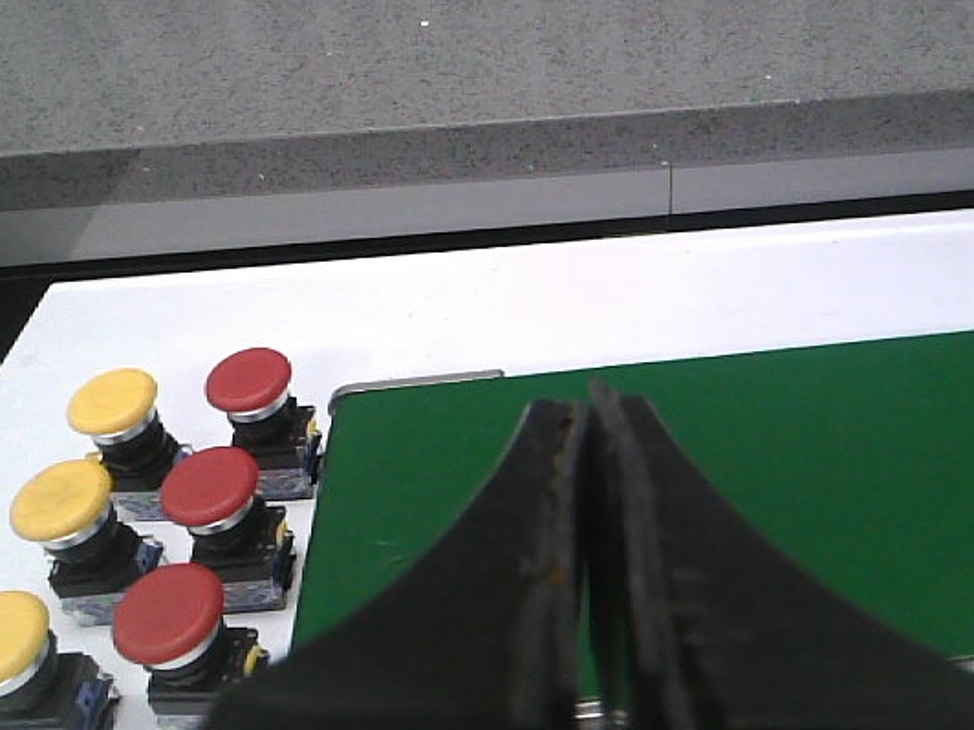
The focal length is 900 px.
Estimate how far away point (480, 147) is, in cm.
55.5
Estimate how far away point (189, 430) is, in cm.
48.9
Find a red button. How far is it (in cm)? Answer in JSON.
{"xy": [171, 611], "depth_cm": 32.5}
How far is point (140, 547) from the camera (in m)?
0.40
